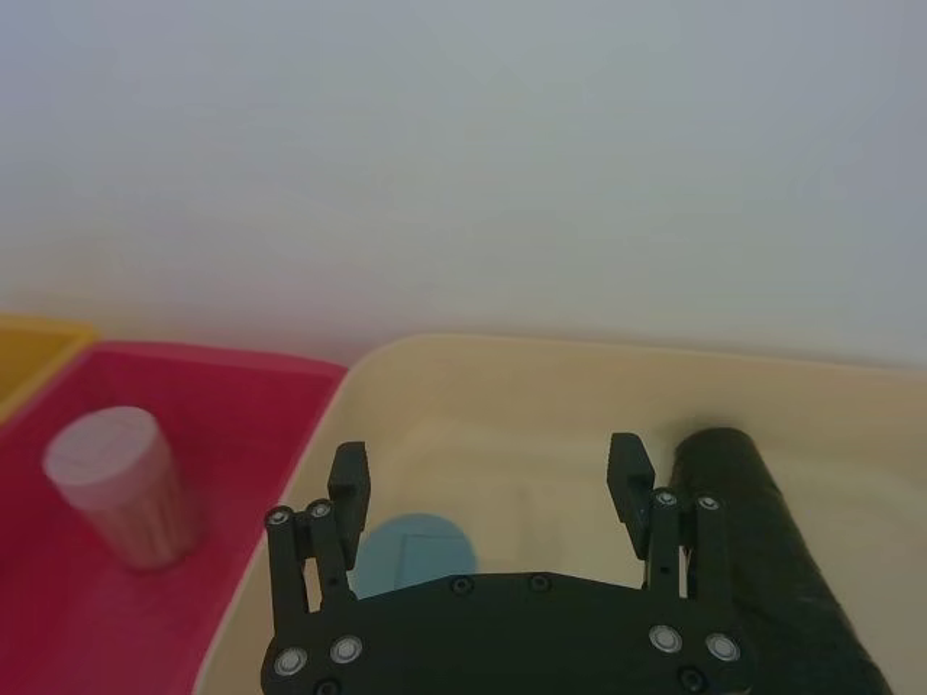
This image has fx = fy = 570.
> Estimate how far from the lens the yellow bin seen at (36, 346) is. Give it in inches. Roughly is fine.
I'd estimate 14 in.
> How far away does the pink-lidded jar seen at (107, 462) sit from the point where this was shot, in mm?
About 259 mm from the camera.
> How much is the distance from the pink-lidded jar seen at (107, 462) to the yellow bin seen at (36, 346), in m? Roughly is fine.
Straight line: 0.17 m.
